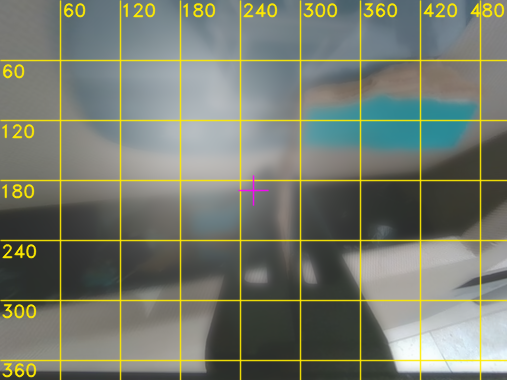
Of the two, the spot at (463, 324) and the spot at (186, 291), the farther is the spot at (463, 324).
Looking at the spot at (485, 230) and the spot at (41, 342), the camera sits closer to the spot at (41, 342).
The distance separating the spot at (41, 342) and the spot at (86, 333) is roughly 0.018 m.
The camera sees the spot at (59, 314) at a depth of 0.141 m.
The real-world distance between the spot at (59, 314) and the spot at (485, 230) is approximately 0.232 m.
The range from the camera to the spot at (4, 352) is 0.138 m.
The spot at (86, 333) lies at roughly 0.148 m from the camera.
